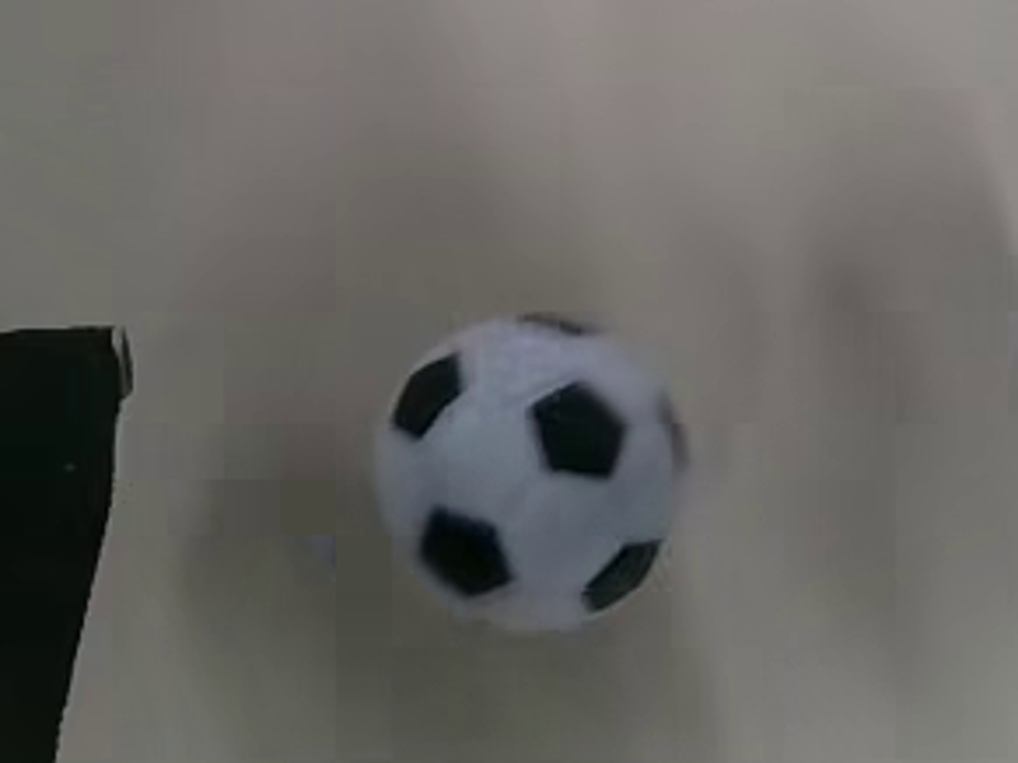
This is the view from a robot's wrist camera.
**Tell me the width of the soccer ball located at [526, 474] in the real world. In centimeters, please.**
around 2.3 centimeters

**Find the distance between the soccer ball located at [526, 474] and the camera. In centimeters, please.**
around 9.6 centimeters

